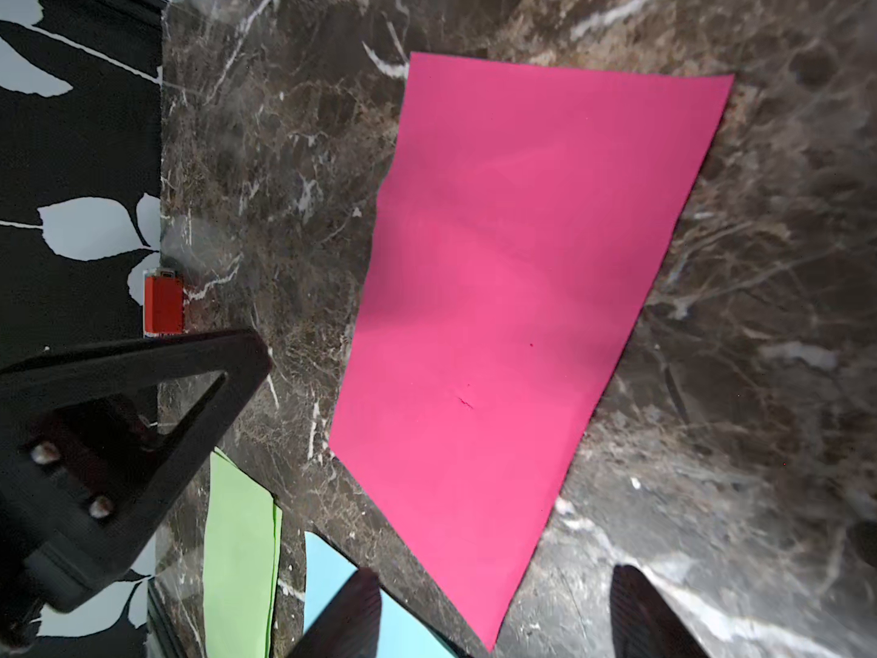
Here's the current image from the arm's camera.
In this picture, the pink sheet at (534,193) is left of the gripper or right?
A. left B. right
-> B. right
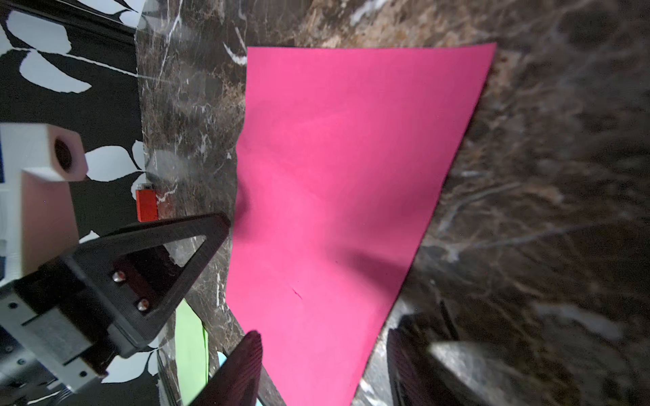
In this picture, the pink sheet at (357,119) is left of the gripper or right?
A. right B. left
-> A. right
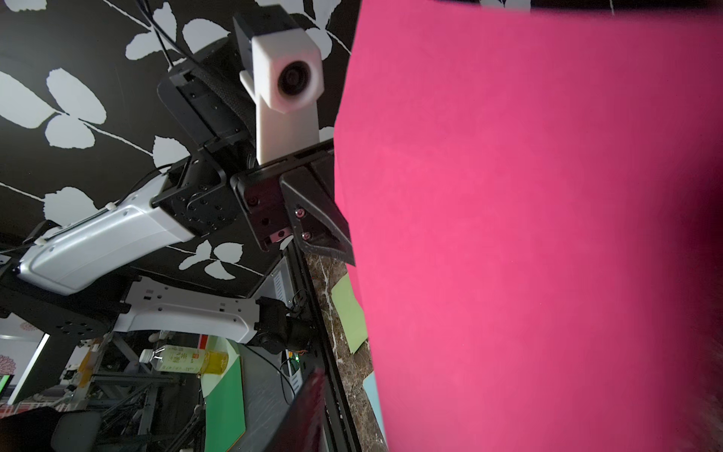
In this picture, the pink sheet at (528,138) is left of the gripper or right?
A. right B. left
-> A. right
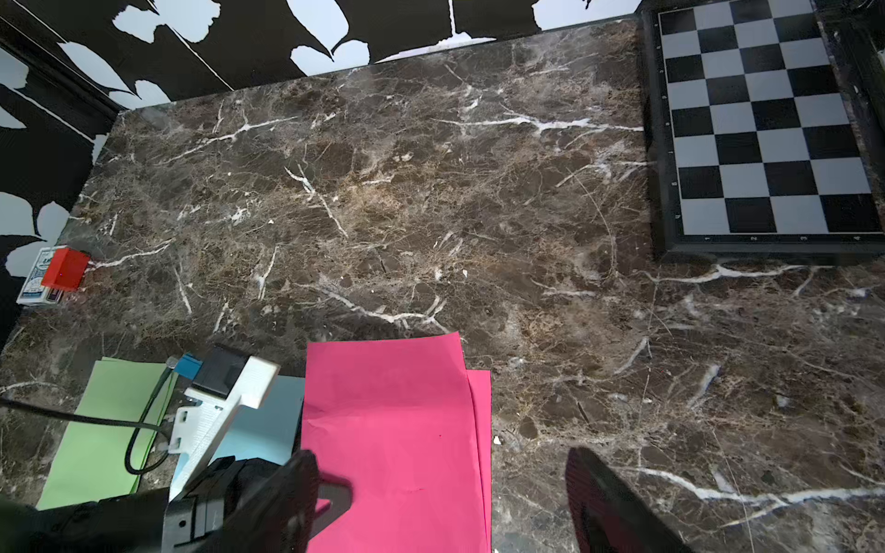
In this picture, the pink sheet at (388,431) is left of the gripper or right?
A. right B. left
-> B. left
